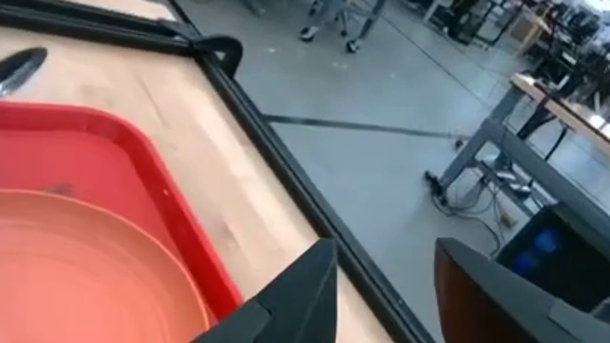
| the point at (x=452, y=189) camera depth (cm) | 300.5 |
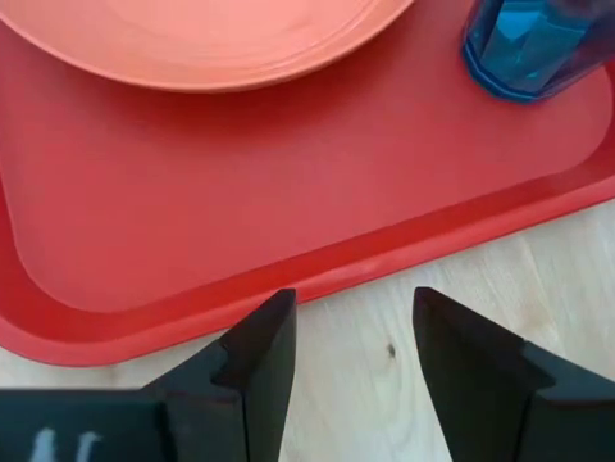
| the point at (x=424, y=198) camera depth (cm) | 19.9 |
